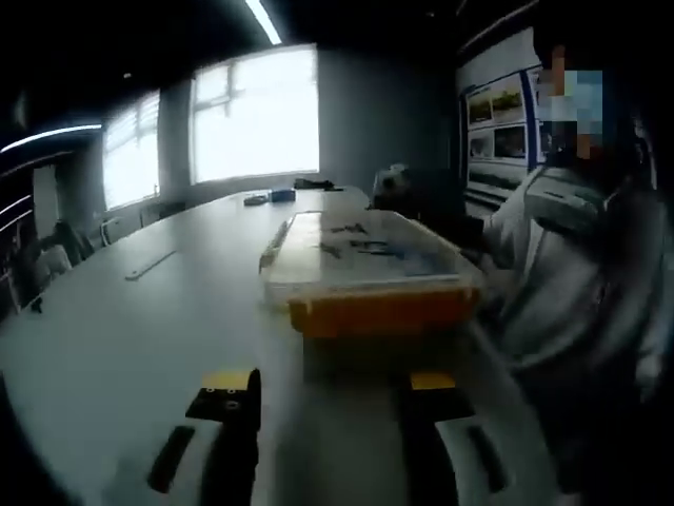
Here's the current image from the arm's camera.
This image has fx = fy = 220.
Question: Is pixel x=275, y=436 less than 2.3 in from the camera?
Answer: no

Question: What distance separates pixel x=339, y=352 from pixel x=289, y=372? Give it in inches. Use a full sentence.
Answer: The direct distance between pixel x=339, y=352 and pixel x=289, y=372 works out to 2.0 in.

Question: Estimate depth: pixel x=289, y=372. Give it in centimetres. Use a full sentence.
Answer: Along the camera's viewing axis, pixel x=289, y=372 is 17.4 cm out.

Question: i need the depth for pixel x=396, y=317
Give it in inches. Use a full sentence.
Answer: Pixel x=396, y=317 appears at a camera distance of 4.9 in.

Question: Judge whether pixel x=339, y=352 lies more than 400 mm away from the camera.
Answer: no

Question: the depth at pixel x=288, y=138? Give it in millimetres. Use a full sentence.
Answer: Looking through the camera, pixel x=288, y=138 is about 2330 mm away.

